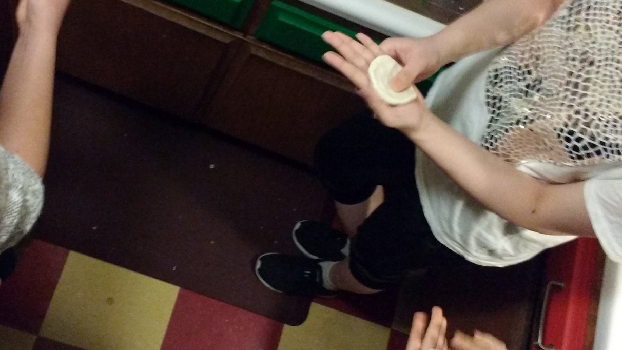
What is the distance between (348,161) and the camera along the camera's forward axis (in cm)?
101

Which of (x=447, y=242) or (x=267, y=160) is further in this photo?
(x=267, y=160)

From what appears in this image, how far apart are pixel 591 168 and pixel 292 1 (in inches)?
19.1

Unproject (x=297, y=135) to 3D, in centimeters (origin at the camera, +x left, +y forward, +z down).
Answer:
(3, 127, -9)

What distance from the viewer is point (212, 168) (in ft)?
4.54

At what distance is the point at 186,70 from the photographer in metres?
1.14

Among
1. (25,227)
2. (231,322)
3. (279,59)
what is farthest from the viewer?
(231,322)

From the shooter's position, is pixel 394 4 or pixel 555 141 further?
pixel 394 4

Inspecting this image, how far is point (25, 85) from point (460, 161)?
0.52 meters

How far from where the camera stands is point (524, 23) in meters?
0.80

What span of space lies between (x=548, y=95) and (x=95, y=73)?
0.94 metres

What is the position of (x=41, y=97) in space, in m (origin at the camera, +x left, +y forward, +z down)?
(0.32, 0.65, -0.09)

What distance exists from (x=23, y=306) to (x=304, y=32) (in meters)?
0.83

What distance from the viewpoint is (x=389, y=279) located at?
3.45 feet

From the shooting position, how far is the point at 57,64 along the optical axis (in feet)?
4.10

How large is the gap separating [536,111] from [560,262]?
0.33m

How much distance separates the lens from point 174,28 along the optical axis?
1.01m

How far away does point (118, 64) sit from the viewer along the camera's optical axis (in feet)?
3.88

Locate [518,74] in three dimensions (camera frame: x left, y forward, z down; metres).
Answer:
(-0.26, 0.76, -0.13)

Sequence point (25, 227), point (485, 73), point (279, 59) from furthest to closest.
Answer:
point (279, 59) > point (485, 73) > point (25, 227)

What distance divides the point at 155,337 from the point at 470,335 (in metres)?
0.66

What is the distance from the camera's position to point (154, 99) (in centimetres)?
129

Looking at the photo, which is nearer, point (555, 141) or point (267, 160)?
point (555, 141)
